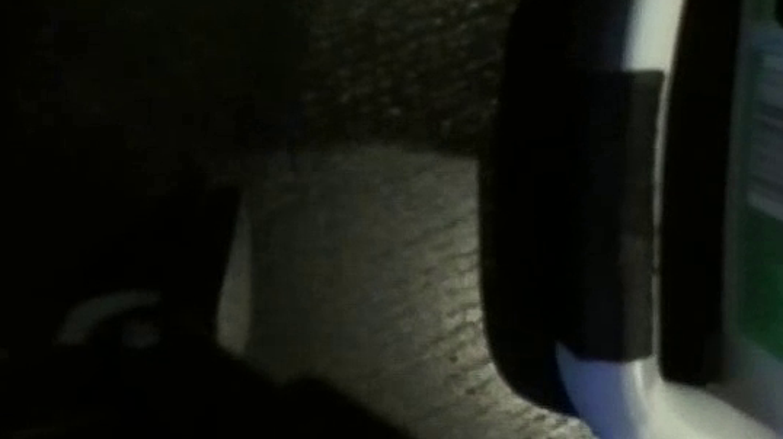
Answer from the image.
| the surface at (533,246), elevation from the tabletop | 0 mm |
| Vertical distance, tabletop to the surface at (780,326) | 20 mm |
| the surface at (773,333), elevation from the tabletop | 19 mm |
